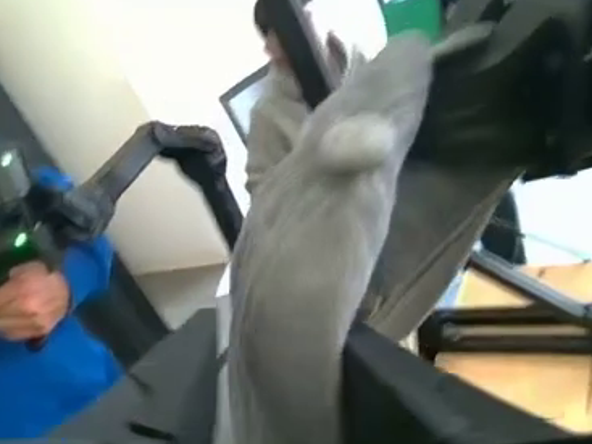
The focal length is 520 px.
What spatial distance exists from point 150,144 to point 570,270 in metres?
0.637

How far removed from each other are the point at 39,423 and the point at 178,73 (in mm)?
2286

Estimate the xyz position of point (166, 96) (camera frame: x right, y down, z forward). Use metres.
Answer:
(-0.692, -0.672, 2.742)

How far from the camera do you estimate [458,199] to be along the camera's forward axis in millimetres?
187

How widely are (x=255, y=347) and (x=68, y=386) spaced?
2.376 ft

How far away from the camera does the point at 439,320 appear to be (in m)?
0.813

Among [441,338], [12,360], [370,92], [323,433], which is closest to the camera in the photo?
[323,433]

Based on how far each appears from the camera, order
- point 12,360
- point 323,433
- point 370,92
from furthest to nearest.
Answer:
point 12,360
point 370,92
point 323,433

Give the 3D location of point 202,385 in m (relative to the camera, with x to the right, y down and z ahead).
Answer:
(-0.014, 0.024, 0.076)

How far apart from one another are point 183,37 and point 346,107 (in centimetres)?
270.7

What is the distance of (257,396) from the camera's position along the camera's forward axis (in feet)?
0.315

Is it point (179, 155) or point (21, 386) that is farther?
point (179, 155)

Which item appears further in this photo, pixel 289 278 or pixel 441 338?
pixel 441 338

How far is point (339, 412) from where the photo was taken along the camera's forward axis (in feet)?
0.299

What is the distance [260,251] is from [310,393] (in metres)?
0.028

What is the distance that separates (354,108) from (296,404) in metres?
0.060

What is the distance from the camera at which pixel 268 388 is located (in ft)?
0.309

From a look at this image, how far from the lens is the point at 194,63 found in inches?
104.78

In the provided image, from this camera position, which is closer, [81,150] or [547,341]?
[547,341]

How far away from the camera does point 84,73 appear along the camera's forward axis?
2.681 meters

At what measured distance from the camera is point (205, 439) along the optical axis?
8.2 cm

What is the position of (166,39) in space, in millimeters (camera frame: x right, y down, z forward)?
(-655, -922, 2601)

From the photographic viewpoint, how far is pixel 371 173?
0.102 meters
